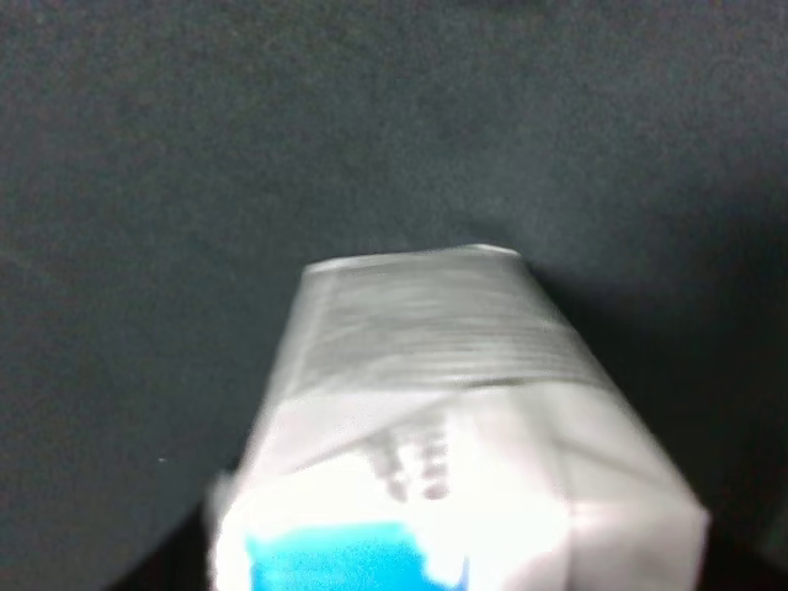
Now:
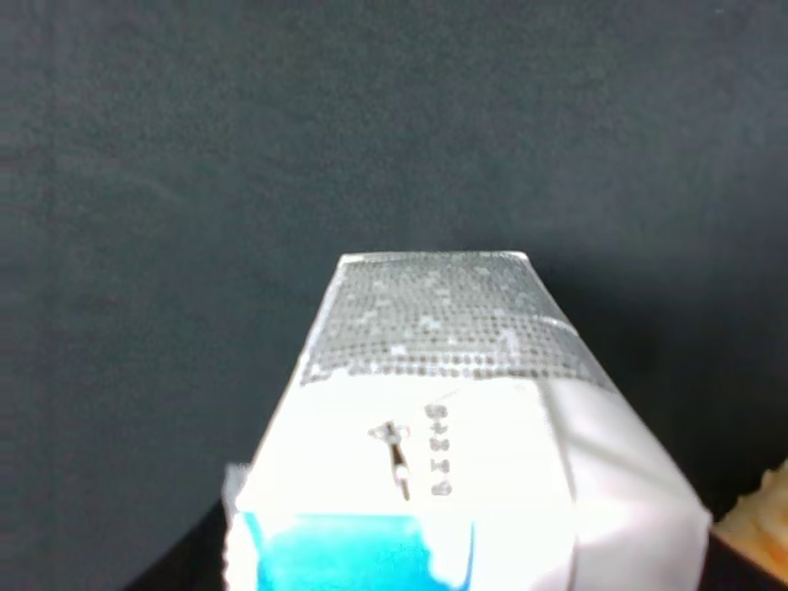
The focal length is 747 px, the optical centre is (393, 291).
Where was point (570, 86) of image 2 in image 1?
[662, 176]
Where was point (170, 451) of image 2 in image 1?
out of view
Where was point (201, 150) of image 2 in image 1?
[107, 217]
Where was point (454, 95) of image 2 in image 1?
[490, 172]
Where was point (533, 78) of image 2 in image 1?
[609, 158]
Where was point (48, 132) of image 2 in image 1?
out of view
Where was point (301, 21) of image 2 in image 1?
[270, 42]
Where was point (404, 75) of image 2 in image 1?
[418, 137]
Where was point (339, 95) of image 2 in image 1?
[319, 156]
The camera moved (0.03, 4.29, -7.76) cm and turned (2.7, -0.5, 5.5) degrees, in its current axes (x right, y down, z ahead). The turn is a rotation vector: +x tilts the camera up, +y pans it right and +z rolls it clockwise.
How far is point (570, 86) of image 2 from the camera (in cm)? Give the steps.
Match in image 1: (662, 176)
Lens distortion: small
With the camera's turn undone = (662, 176) rotated by (-2.7, 0.5, -5.5) degrees = (657, 186)
Parallax in y = 186 - 86 = 100 px
Pixels from centre = 186 - 291 = -105 px
Depth = (focal length * move down - pixels from centre * move ahead) / parallax = (747 * 4.29 - (-105) * (-7.76)) / 100 = (3204.63 - 814.8) / 100 = 2389.83 / 100 = 23.9 cm
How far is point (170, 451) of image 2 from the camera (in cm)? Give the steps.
Match in image 1: out of view, so can't triangulate
Depth ~ 26.4 cm
